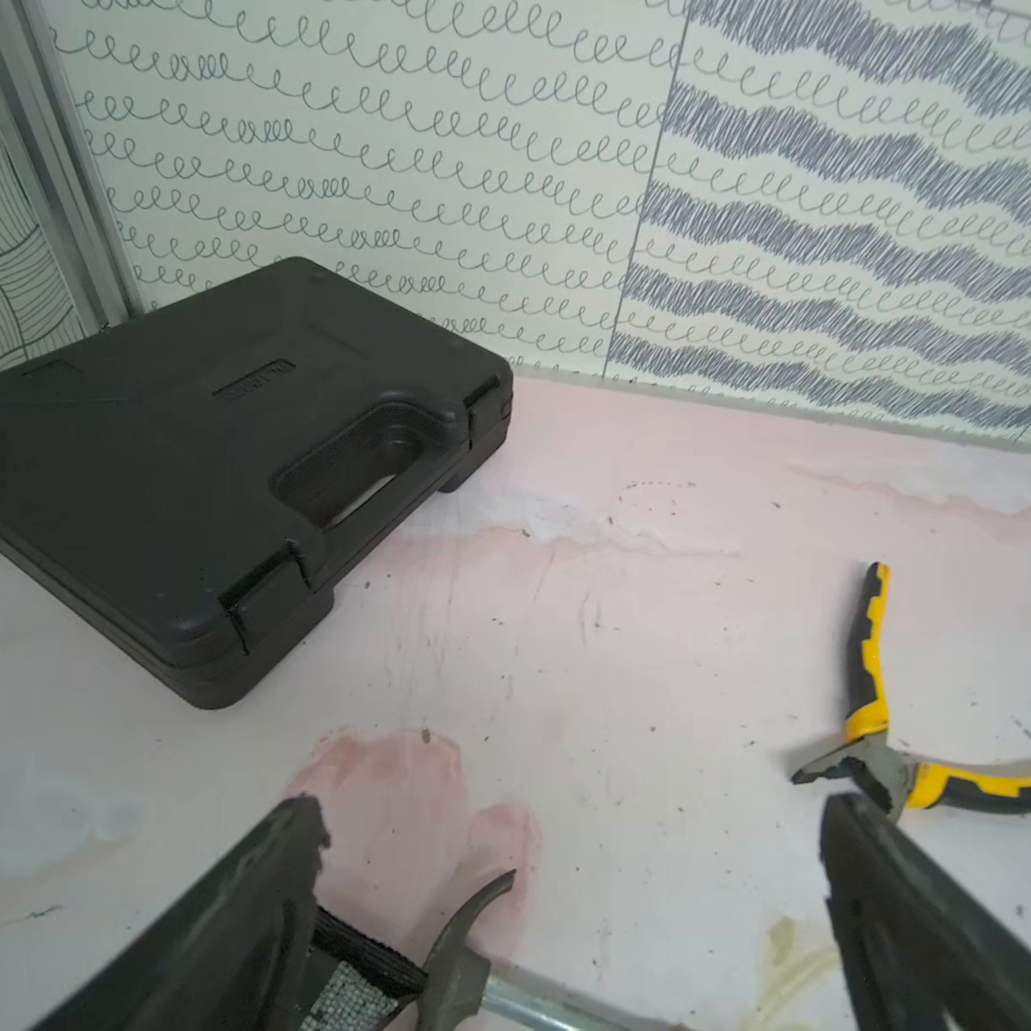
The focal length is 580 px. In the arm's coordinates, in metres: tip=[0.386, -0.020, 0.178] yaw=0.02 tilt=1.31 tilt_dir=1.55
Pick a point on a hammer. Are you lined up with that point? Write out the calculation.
Hammer: pixel (466, 985)
Going straight down, the gripper lands at: (511, 1014)
Offset right in the image ≈ -0.016 m
Offset up in the image ≈ 0.006 m
Image right, in the arm's axes = (cos(yaw), sin(yaw)) = (cos(0.02), sin(0.02)) = (1.000, 0.020)
Image up, in the arm's axes = (-sin(yaw), cos(yaw)) = (-0.020, 1.000)
Move = offset right × image right + offset up × image up = -0.016 × (1.000, 0.020) + 0.006 × (-0.020, 1.000) = (-0.016, 0.006) m
Goal = tip + move = (0.386, -0.020) + (-0.016, 0.006) = (0.370, -0.014) m
Distance to move = √((-0.016)² + 0.006²) = 0.017 m
Lined up (within 0.02 m)? 0.017 < 0.02, so yes
